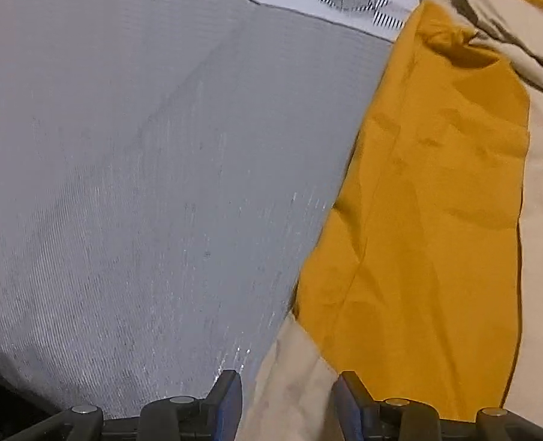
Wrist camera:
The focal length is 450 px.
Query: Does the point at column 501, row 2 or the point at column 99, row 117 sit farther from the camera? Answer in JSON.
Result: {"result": "point at column 501, row 2"}
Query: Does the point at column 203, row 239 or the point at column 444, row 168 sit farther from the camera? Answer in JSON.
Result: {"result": "point at column 444, row 168"}
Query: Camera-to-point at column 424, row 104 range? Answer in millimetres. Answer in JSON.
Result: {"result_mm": 300}
